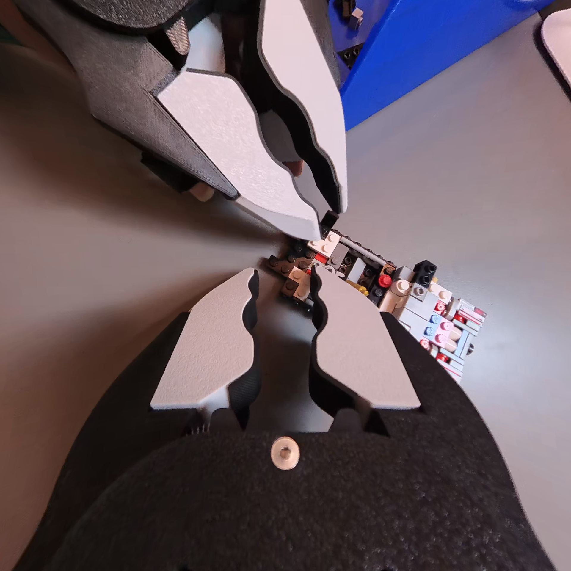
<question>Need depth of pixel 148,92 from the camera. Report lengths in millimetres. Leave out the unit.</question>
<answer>77</answer>
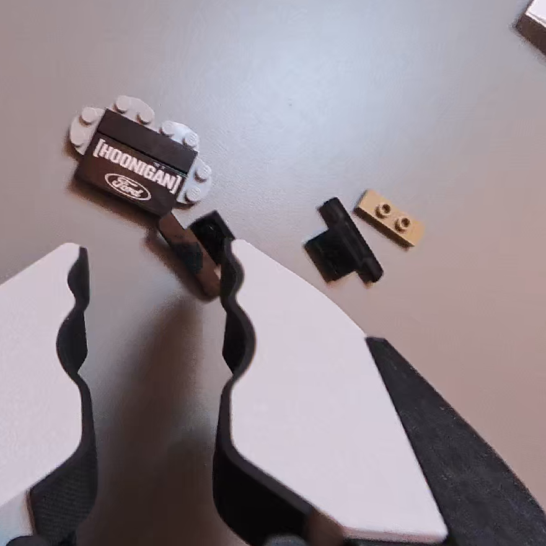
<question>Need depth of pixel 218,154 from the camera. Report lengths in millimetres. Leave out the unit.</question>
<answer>167</answer>
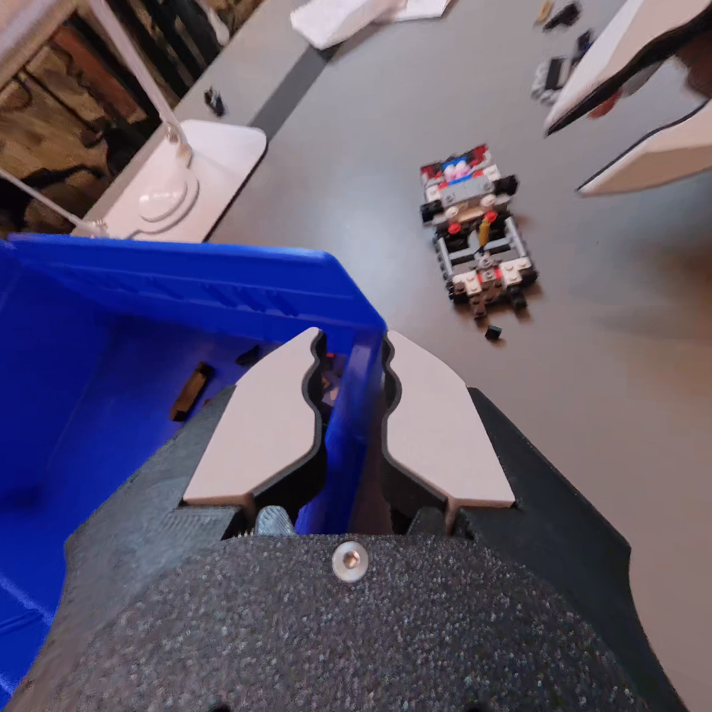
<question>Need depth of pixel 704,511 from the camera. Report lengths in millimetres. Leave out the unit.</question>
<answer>142</answer>
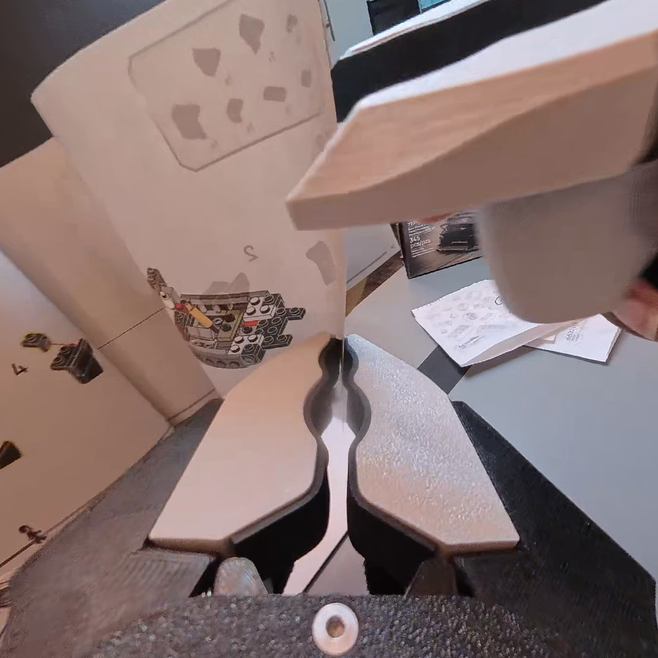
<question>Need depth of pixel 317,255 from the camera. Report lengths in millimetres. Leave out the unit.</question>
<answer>112</answer>
